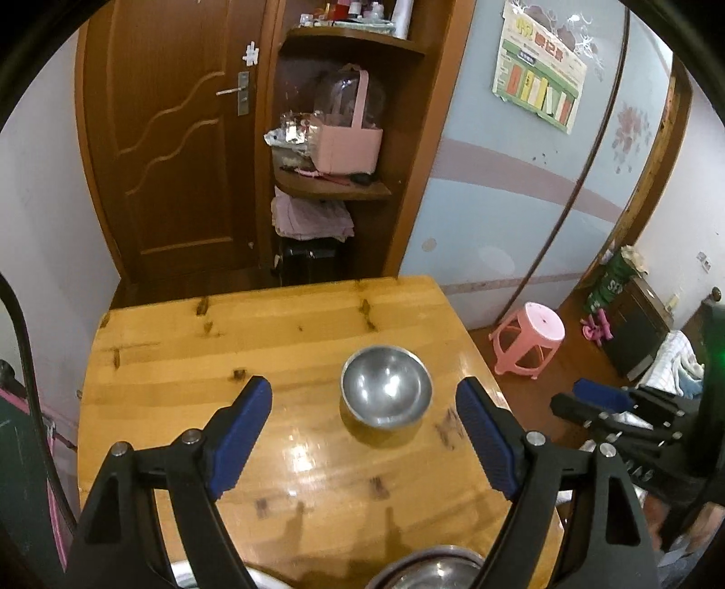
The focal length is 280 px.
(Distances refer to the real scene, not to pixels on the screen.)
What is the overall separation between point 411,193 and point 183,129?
38.09 inches

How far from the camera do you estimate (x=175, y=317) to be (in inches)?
15.23

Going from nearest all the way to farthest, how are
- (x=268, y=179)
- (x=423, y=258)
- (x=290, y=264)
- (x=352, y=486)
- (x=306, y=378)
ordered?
(x=352, y=486) < (x=306, y=378) < (x=423, y=258) < (x=290, y=264) < (x=268, y=179)

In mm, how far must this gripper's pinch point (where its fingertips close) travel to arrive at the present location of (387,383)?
226

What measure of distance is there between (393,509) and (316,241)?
2.980ft

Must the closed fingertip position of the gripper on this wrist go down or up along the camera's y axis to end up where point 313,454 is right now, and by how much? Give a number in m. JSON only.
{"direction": "down", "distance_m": 0.140}

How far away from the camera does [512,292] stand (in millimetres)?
1251

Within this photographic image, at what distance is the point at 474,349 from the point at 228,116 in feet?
3.853

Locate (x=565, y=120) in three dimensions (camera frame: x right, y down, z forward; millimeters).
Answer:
(657, -599, 554)

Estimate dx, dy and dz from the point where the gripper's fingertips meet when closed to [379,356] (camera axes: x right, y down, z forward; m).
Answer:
(0.024, 0.027, 0.218)

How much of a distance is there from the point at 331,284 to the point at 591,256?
68.47 inches

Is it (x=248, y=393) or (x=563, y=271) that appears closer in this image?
(x=248, y=393)

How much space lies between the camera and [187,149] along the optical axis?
0.866m

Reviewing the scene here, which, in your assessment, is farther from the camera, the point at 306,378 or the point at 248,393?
the point at 306,378

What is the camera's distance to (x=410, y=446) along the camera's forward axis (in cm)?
32.0

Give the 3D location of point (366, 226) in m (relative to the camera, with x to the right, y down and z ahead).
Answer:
(0.019, -0.270, 0.905)

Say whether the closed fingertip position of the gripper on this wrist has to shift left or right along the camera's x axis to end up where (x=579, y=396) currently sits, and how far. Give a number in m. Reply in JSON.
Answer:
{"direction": "right", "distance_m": 0.185}

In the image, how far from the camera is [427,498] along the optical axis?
275mm

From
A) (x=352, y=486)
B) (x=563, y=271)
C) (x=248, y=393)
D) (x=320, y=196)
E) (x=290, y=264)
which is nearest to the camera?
(x=248, y=393)

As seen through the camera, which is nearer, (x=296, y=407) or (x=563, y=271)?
(x=296, y=407)

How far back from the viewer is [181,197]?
101.0 centimetres

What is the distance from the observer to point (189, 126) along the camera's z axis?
0.794 meters

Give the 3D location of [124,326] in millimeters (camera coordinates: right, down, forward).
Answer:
(-404, 33, 351)

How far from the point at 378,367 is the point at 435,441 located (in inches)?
5.02

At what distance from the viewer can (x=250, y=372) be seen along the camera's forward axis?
35.5 cm

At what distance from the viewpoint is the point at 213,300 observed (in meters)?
0.426

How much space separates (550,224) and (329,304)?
1.022 meters
